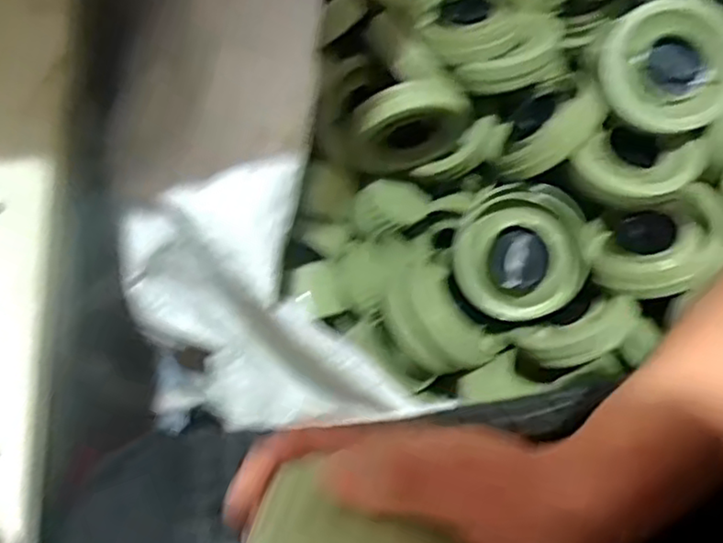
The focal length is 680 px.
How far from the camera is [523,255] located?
725mm

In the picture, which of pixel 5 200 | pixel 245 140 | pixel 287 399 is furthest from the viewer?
pixel 287 399

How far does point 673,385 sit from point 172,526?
0.866ft

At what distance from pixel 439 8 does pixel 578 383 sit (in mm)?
463

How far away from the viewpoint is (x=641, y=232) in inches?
29.60

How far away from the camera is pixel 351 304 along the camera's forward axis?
82.0cm

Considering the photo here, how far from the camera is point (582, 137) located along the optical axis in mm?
737

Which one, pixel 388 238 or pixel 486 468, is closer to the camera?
pixel 486 468

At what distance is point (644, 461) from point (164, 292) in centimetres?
44.2

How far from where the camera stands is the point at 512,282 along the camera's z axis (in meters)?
0.732

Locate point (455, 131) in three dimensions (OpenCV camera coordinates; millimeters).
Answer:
(106, -157, 759)

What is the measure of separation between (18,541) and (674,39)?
731mm

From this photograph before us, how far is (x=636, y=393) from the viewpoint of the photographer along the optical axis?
0.302 m

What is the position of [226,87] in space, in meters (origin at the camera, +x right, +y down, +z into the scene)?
(-0.116, -0.158, 0.579)

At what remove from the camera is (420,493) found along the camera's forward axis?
24.4cm

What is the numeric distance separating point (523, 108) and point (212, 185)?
39.9 cm

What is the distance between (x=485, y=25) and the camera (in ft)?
2.494

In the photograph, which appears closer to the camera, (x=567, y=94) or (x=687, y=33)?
(x=687, y=33)

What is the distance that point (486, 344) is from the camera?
72.6cm

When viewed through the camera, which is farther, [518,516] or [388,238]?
[388,238]

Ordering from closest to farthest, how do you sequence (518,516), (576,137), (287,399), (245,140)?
(518,516) → (245,140) → (287,399) → (576,137)

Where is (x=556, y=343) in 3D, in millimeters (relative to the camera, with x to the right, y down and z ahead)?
(209, 77, 724)

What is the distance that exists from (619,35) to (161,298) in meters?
0.535
